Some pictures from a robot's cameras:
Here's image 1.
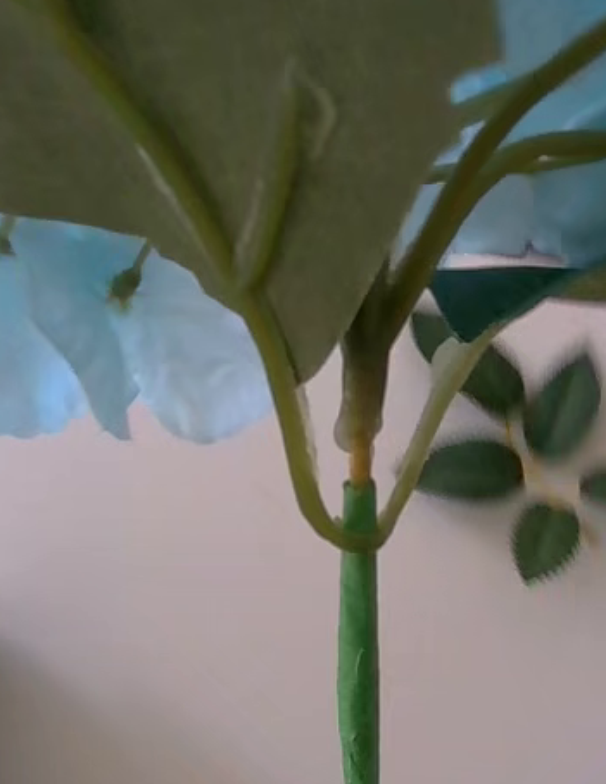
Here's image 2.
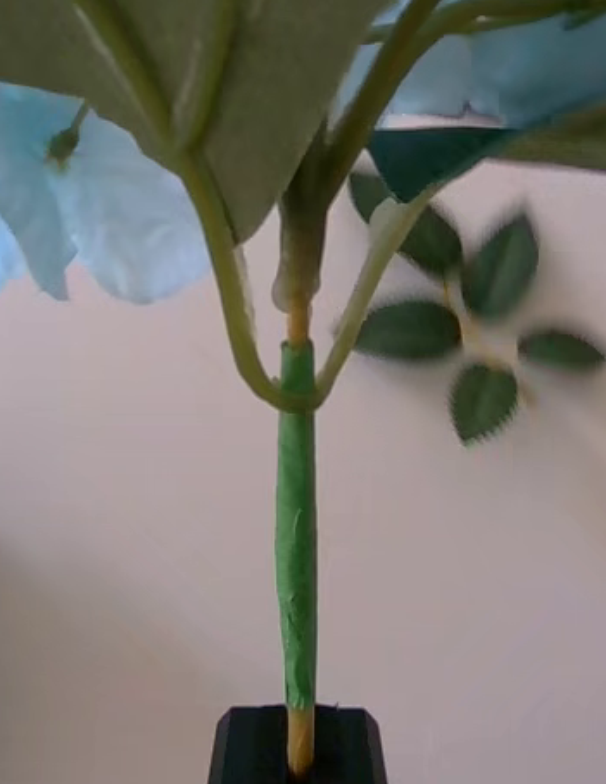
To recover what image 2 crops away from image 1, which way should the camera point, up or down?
Up.
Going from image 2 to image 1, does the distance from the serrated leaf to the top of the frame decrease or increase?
Increase.
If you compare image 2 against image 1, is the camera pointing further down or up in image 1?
Up.
